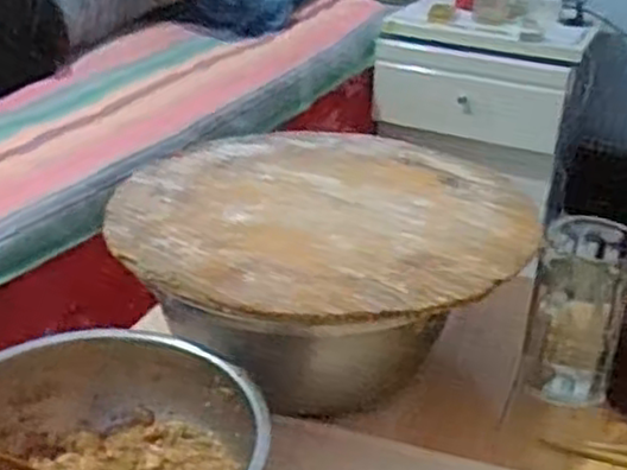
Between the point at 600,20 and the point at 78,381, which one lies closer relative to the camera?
the point at 78,381

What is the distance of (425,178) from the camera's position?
0.788m

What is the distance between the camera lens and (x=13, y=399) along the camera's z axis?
0.601m

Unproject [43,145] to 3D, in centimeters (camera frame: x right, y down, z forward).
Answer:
(-40.2, -13.2, 126.6)

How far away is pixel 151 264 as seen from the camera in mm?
622

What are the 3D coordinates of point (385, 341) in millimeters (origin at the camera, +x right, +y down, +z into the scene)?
(61, 90, 707)

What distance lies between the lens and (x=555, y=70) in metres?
1.804

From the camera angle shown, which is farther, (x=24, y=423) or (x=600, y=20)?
(x=600, y=20)

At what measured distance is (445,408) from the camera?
2.268 feet

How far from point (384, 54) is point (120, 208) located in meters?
1.342

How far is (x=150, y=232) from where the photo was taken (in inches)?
26.40

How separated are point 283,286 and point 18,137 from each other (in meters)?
0.831

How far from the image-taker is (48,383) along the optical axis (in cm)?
61.2

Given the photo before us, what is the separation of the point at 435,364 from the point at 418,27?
54.40 inches

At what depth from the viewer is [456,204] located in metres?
0.727

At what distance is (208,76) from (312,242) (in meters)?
0.969

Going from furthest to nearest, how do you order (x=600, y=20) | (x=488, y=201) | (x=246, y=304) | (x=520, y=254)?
(x=600, y=20) → (x=488, y=201) → (x=520, y=254) → (x=246, y=304)

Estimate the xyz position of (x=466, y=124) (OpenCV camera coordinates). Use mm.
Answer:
(346, -250, 1930)

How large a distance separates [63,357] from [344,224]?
24.4 centimetres

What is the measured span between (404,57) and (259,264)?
140.3 cm

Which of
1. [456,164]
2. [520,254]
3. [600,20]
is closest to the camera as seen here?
[520,254]

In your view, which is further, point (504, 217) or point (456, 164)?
point (456, 164)

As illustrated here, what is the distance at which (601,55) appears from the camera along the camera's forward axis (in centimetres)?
212.9
